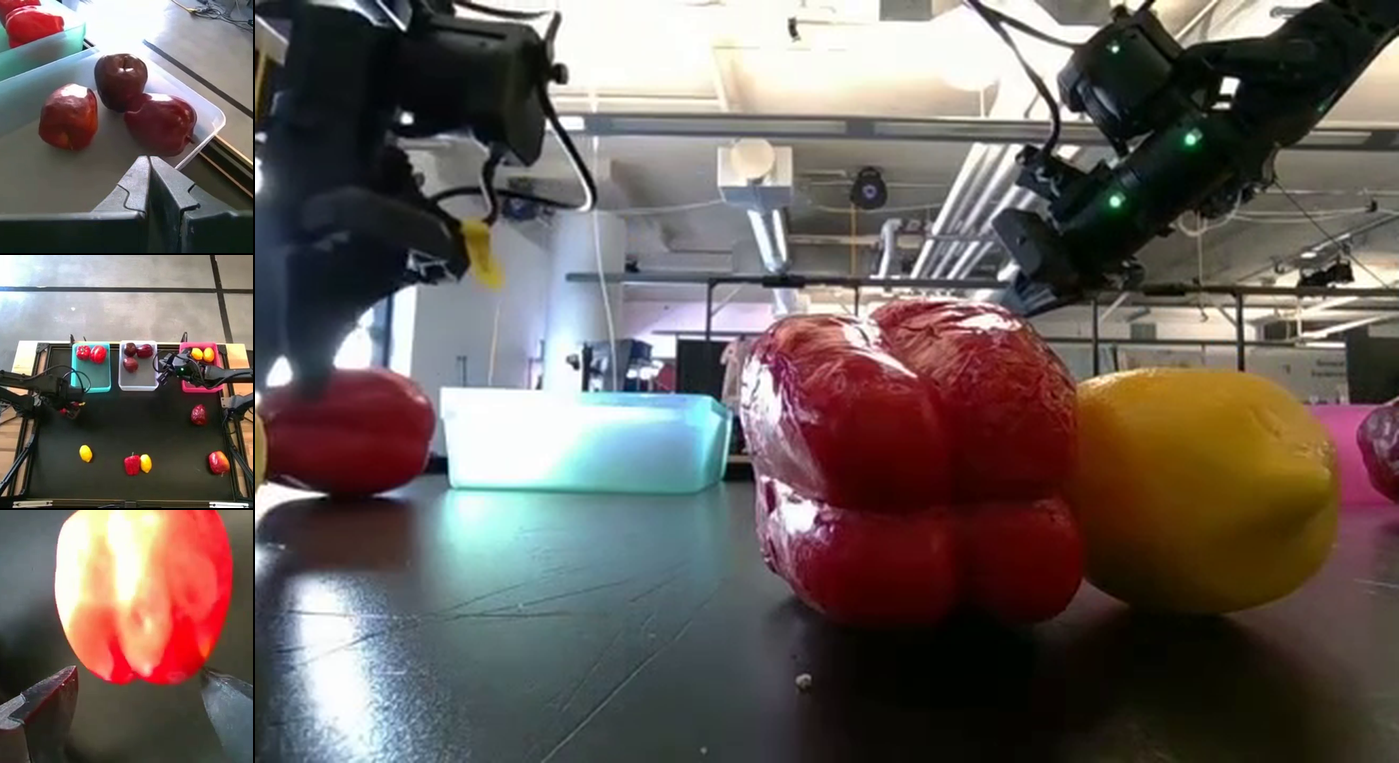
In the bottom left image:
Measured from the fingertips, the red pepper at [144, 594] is 44 millimetres away.
